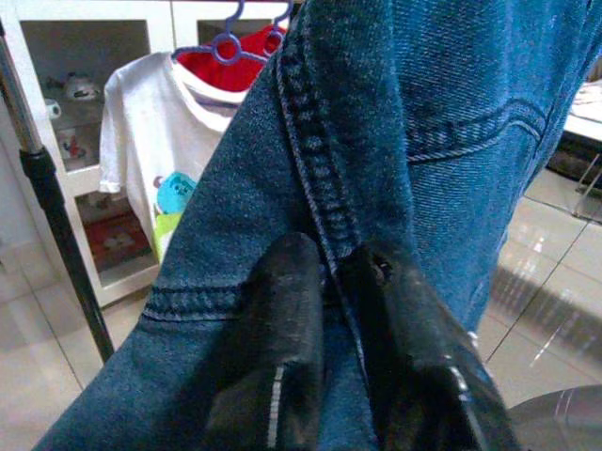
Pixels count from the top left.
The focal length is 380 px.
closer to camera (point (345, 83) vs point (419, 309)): Point (419, 309)
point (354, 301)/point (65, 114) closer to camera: Point (354, 301)
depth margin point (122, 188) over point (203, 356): 22.4 in
